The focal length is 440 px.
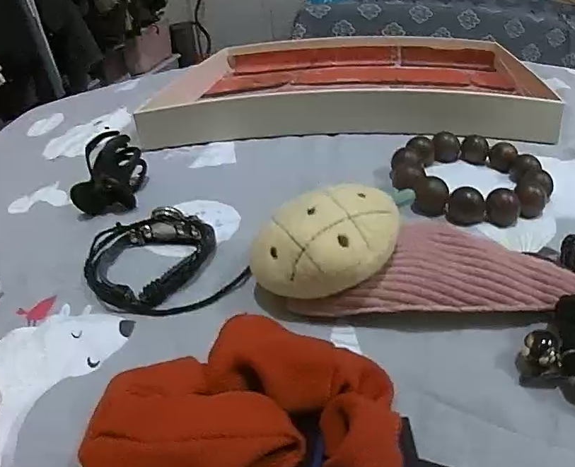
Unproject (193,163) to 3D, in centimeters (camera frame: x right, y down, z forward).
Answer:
(-6.9, -5.3, 31.4)

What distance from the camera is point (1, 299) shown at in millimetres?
222

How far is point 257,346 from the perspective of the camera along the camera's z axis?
12.1 centimetres

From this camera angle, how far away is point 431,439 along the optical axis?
0.116 m

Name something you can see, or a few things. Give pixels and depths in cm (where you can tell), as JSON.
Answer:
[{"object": "jewelry tray", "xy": [349, 119], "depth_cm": 30.7}, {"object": "plush pineapple clip", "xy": [327, 242], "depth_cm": 14.7}, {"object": "wooden bead bracelet", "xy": [472, 179]}, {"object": "orange scrunchie", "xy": [242, 426], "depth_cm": 9.2}]

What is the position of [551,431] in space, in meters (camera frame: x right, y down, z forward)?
(0.083, 0.061, 0.109)

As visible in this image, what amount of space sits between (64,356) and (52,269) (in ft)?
0.265

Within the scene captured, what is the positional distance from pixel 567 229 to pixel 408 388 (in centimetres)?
13.5

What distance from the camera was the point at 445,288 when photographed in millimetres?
148

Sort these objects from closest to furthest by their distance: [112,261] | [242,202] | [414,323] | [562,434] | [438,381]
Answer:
[562,434] < [438,381] < [414,323] < [112,261] < [242,202]

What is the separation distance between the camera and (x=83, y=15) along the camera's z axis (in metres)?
1.722

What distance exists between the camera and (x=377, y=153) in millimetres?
284

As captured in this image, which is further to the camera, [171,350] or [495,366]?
[171,350]

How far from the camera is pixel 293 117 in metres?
0.316

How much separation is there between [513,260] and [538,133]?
0.594 feet

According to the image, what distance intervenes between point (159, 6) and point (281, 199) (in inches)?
106.18

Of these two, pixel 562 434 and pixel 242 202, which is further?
pixel 242 202

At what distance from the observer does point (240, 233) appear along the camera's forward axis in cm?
22.7
